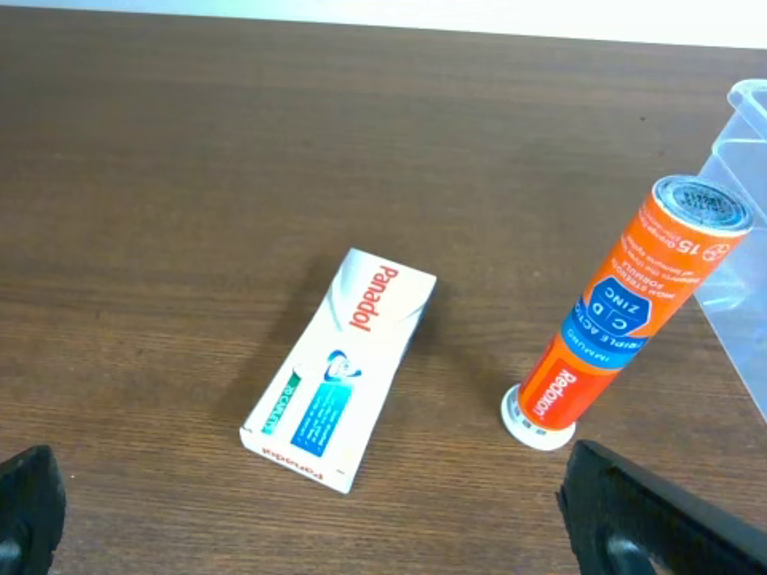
[request] Left of the end effector or right of it, where's the container near x=761, y=296?
[reply] right
[request] In a straight line, how far is the white box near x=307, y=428 from the fingertips in m? Digits only.
[reply] 0.124
[request] How far back from the lens is the container near x=761, y=296 in m? Digits only.
[reply] 0.262
